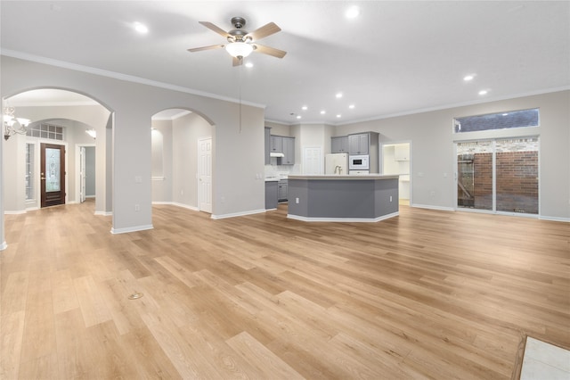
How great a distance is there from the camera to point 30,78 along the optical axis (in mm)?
3891

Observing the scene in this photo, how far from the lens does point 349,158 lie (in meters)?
9.16

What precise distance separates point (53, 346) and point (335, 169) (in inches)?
339

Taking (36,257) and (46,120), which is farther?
(46,120)

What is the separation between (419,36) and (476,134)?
15.4ft

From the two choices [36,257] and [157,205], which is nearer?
[36,257]

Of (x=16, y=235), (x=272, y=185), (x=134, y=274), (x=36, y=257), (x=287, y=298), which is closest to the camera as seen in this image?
(x=287, y=298)

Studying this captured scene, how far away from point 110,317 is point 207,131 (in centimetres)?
588

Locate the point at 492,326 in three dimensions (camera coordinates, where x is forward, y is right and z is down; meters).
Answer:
(1.86, 1.51, 1.00)

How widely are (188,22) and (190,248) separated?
301cm

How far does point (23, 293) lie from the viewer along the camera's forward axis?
2.40 m

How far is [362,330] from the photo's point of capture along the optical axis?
1.83 m

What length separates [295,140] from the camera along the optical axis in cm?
980

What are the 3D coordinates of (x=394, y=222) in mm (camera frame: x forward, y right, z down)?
(5680, 2452, 725)

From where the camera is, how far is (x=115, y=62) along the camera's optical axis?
4176 millimetres

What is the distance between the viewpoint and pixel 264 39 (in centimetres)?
351

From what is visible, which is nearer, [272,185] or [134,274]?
[134,274]

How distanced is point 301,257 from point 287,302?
1.19m

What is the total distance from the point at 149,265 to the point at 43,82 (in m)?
3.46

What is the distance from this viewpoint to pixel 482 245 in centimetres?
387

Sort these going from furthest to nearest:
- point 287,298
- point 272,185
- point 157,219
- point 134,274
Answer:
point 272,185, point 157,219, point 134,274, point 287,298

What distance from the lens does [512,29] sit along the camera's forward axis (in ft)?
10.8

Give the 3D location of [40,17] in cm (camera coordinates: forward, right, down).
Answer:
(297, -285, -201)
